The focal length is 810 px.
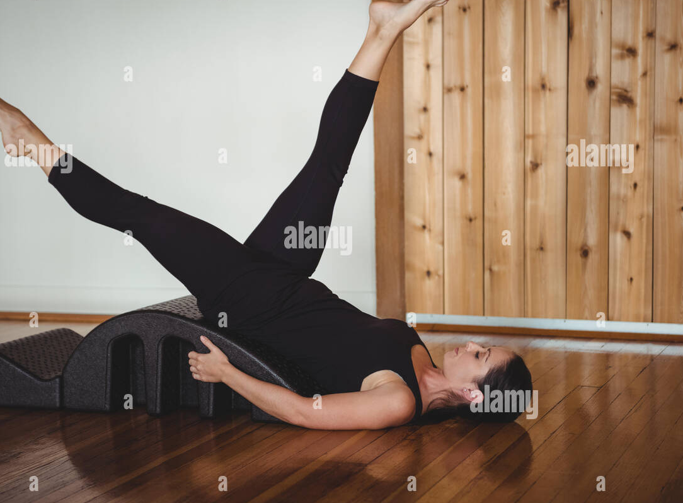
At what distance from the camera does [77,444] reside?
234 cm

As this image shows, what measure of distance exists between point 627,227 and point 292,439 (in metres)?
2.11

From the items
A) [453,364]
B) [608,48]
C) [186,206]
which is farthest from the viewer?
[186,206]

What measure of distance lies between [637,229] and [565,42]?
915mm

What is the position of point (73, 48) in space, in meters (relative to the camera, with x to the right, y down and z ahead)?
(-1.48, -1.12, 4.47)

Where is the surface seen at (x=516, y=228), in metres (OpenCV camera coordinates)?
(0.84, -0.11, 3.91)

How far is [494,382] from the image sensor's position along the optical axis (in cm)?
236

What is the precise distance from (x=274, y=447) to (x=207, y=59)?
2.59 m

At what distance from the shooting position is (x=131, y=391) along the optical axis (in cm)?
271

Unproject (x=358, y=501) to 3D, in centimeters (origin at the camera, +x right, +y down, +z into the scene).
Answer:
(4, 59, 191)

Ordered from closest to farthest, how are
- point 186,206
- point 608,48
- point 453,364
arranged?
point 453,364 < point 608,48 < point 186,206

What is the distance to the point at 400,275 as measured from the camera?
407 cm

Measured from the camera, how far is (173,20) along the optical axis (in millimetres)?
4337

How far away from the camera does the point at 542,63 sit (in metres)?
3.82

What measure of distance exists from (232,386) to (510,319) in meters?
1.96

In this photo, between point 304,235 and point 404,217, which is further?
point 404,217

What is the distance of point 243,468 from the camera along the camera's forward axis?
2143mm

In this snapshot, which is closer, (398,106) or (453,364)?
(453,364)

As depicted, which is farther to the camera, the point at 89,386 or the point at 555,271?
the point at 555,271

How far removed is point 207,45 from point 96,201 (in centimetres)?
206

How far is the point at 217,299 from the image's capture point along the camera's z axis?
8.32 ft

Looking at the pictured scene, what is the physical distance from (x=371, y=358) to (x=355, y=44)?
7.01ft

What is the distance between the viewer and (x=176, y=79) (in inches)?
171
